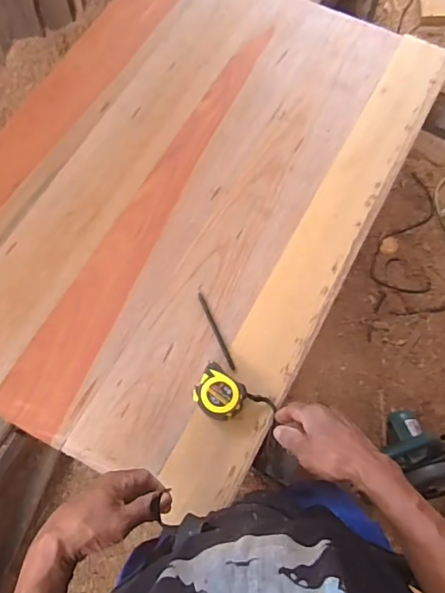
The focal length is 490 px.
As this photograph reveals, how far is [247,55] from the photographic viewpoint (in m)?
0.98

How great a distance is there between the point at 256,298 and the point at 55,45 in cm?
96.7

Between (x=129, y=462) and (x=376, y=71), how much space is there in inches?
33.86

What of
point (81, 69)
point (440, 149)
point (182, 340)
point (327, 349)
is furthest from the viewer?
point (440, 149)

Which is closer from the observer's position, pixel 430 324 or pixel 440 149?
pixel 430 324

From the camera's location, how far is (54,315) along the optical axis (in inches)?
30.08

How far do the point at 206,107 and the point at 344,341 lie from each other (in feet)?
2.71

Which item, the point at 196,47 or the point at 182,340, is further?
the point at 196,47

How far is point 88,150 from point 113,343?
0.36m

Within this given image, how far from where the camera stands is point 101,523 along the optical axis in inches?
19.22

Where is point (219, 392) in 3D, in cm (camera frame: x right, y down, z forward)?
(-0.4, 13.7, 69.3)

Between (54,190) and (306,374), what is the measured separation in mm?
909

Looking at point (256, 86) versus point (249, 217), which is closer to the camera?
point (249, 217)

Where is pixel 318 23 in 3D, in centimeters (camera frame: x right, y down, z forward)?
(19.2, -55.0, 101.5)

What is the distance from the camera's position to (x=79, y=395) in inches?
28.43

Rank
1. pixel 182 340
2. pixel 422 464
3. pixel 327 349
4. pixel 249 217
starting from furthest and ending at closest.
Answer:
pixel 327 349 → pixel 422 464 → pixel 249 217 → pixel 182 340

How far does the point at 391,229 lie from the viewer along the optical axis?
1.63 meters

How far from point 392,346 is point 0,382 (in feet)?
3.69

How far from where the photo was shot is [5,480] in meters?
1.18

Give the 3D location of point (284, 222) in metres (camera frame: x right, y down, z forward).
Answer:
(0.105, -0.124, 0.839)

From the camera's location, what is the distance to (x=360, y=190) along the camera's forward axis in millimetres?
867

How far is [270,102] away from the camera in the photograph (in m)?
0.94

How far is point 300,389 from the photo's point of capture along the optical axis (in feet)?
4.76
